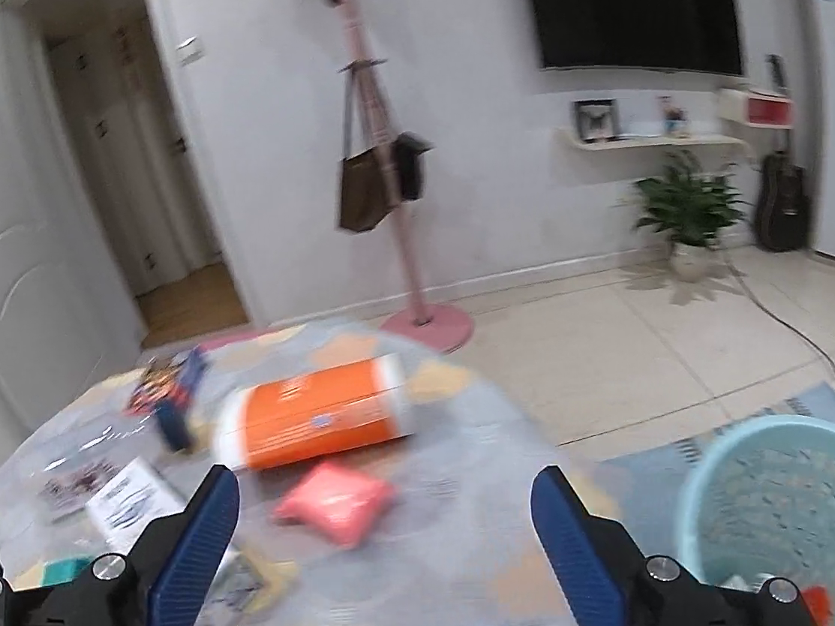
Query: Can u tell how long the orange pack is
In centimeters, please. Round it. Use a full sentence.
Result: Judging from the image, the orange pack is about 12 cm long.
Query: Which one's nearer, the orange pack or the pink coat stand? Use a full sentence.
Result: Comparing the orange pack with the pink coat stand, the nearer to the camera is the orange pack.
Query: Is the orange pack's width under 10 cm? Reply YES or NO.
Result: YES
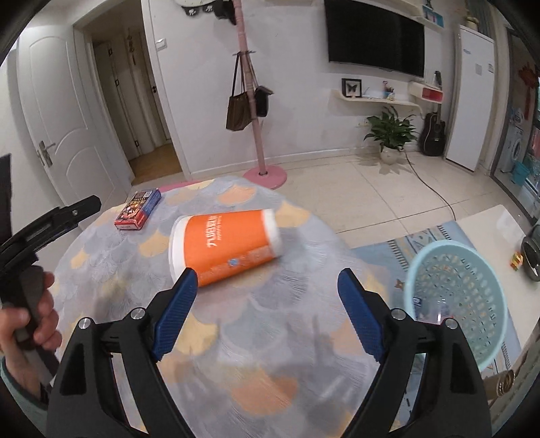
Query: Which one's nearer, the small red box or the orange paper cup? Use a full sentence.
Result: Comparing the small red box with the orange paper cup, the nearer to the camera is the orange paper cup.
Query: Is the orange paper cup's width under 4 cm? Reply YES or NO.
Result: NO
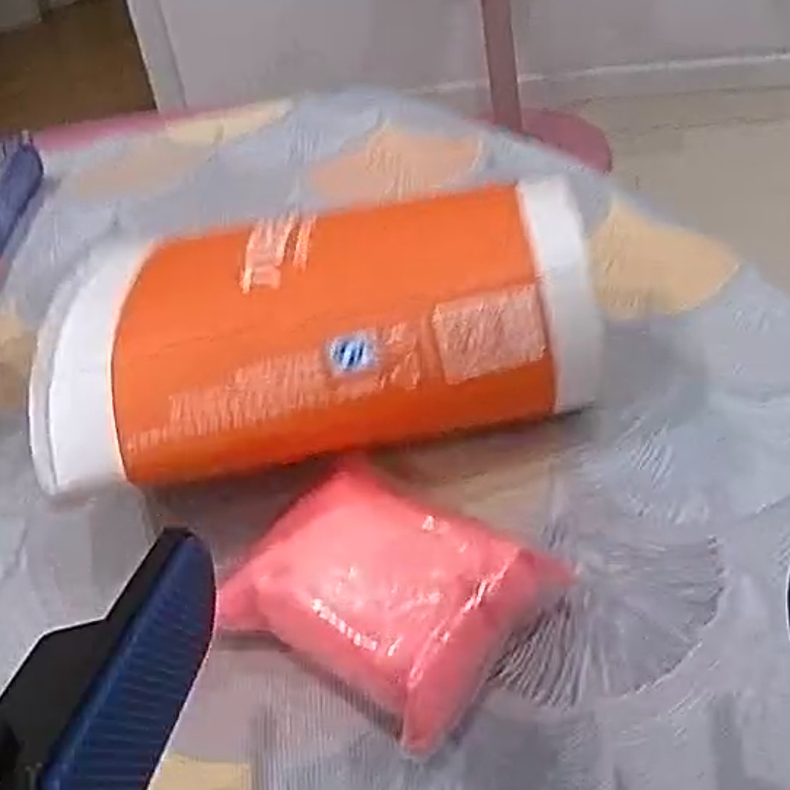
Query: Is the orange cup's width under 2.6 cm? Reply YES or NO.
Result: NO
